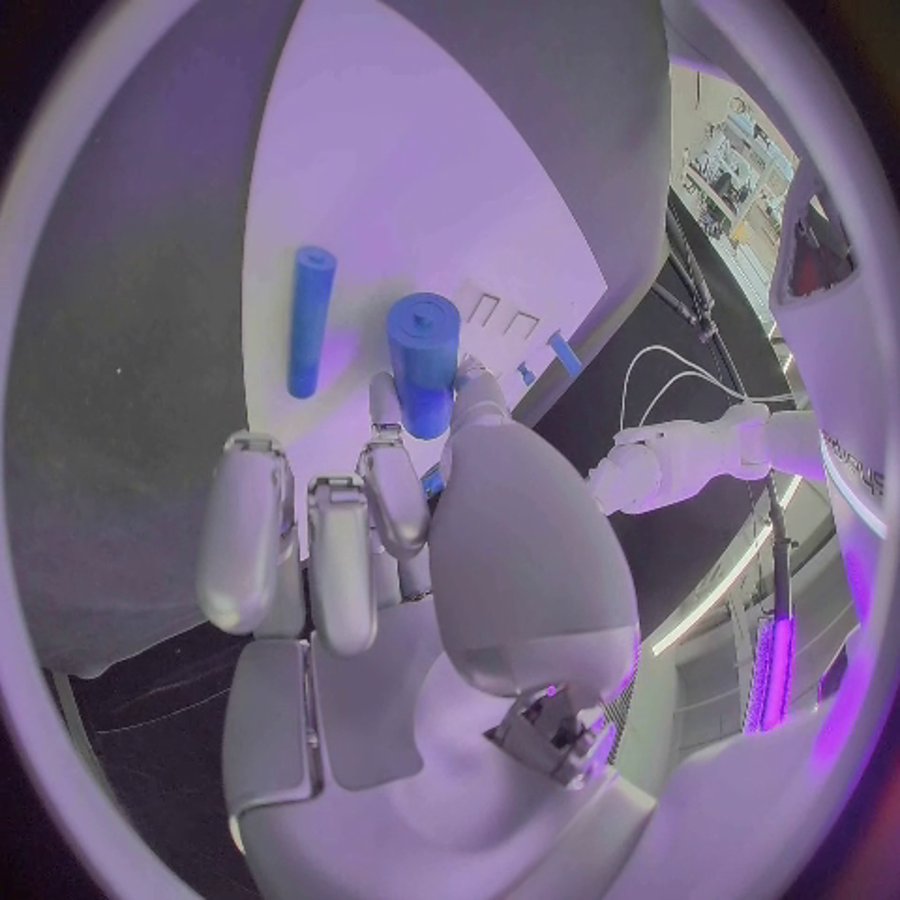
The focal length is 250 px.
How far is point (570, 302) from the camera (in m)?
0.239
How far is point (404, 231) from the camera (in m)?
0.088
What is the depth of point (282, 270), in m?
0.070
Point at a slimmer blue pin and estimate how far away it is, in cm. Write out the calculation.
Location: (308, 317)
Edges: (300, 398), (317, 247)
Apparent span = sqrt((317 - 300)^2 + (398 - 247)^2) = 152 px
True span ≈ 4.9 cm
Depth = focal length * true span / apparent span = 250 * 4.9 / 152 = 8.1 cm
